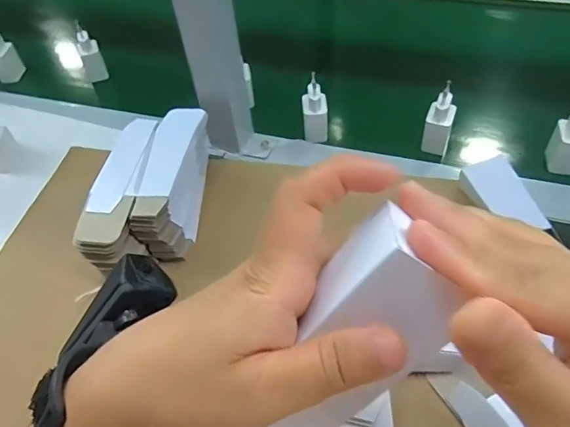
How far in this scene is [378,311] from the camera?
6.09 inches

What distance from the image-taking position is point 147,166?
1.425 ft

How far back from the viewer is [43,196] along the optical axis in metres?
0.520

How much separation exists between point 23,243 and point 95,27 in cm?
154.7

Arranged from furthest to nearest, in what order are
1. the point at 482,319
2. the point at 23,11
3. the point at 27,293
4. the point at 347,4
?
the point at 23,11, the point at 347,4, the point at 27,293, the point at 482,319

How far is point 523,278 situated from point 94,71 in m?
0.680

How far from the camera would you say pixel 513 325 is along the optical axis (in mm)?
132

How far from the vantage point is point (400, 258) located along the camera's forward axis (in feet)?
0.481

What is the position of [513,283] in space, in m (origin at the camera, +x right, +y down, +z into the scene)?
(0.069, 0.021, 0.142)

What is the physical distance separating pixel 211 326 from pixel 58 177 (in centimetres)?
45.6

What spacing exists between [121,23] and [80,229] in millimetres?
1682

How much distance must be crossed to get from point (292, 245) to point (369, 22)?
793 mm

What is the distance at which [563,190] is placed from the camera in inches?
18.69

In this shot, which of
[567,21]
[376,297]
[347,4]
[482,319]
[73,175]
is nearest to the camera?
[482,319]

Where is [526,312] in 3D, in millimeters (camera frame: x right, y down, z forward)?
(72, 29, 140)

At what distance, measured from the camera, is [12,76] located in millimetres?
707

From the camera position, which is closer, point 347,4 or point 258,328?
point 258,328

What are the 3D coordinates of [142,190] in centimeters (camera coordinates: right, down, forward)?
(-12.6, -2.0, 41.5)

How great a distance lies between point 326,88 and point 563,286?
2.729 ft

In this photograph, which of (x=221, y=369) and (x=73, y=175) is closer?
(x=221, y=369)

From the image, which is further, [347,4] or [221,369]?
[347,4]

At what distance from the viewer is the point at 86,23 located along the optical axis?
1737 mm

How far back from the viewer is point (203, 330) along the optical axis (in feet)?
0.528
